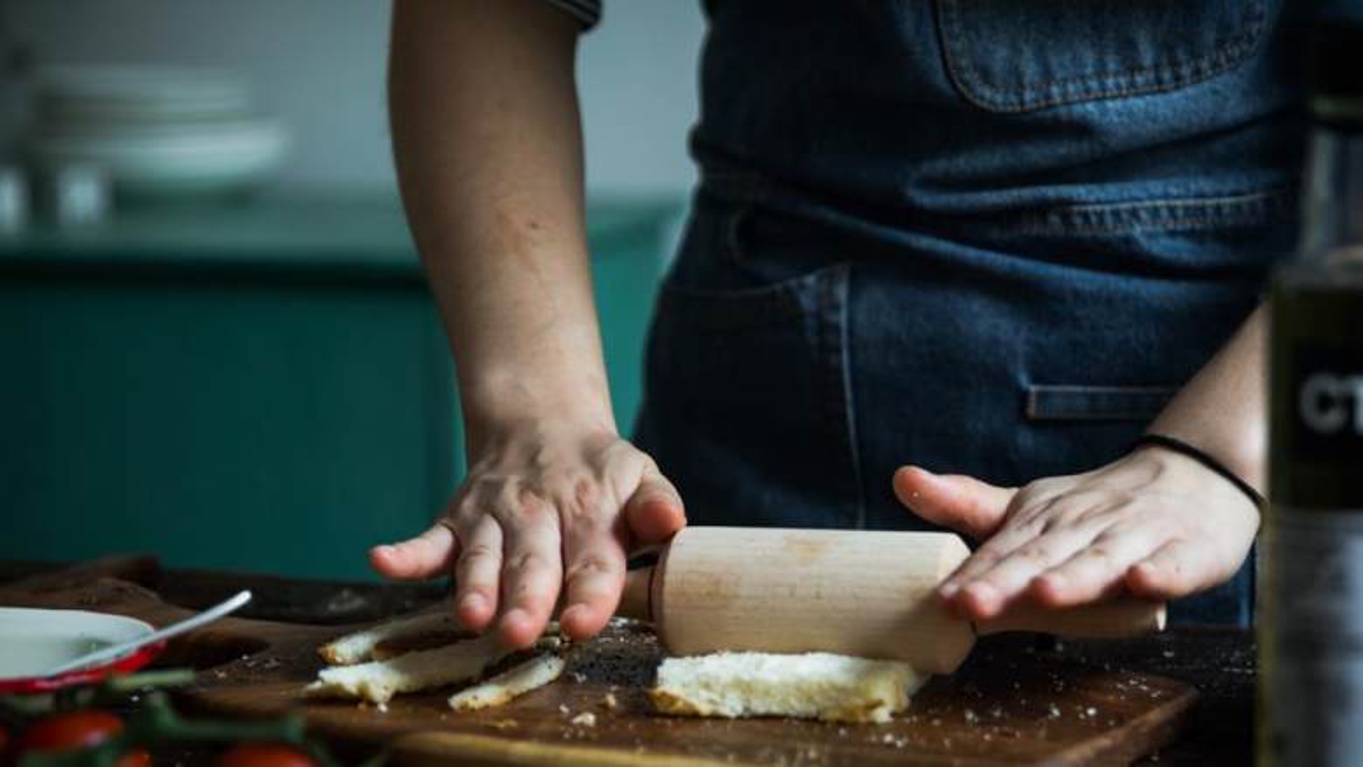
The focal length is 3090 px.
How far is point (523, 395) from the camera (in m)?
1.736
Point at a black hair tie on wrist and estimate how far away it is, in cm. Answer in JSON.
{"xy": [1203, 462], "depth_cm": 159.1}
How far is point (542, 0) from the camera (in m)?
1.877
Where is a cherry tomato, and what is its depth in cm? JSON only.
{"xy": [70, 731], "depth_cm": 129.1}
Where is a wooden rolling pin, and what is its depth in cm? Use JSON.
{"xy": [836, 596], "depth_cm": 152.5}
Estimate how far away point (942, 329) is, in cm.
186.7
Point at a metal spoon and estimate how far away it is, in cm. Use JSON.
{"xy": [154, 635], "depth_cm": 148.5}
